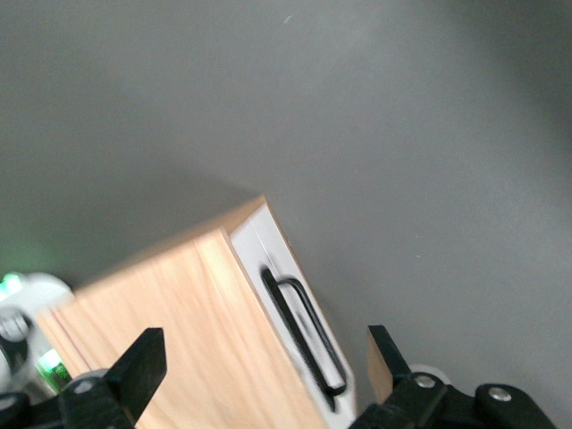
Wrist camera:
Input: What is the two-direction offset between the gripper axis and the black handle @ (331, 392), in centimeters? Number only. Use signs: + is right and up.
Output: 6.3, -17.8
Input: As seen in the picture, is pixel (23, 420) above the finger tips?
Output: no
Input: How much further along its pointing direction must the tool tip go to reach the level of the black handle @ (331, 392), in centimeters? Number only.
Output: 25.1
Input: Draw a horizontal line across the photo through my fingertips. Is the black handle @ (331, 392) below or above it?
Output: below
